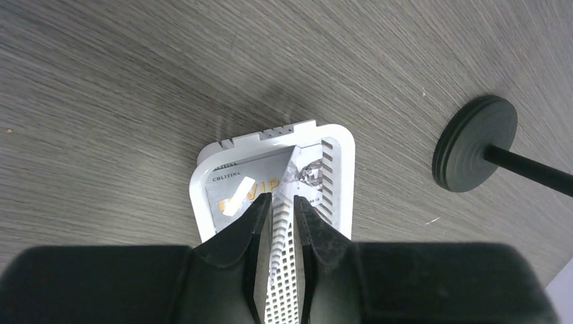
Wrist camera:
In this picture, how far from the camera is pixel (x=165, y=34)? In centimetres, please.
15.4 centimetres
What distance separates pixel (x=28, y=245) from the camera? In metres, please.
0.171 metres
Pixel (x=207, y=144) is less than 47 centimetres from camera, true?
yep
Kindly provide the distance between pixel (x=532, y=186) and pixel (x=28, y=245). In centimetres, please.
59.6 centimetres
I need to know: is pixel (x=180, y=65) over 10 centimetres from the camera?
yep
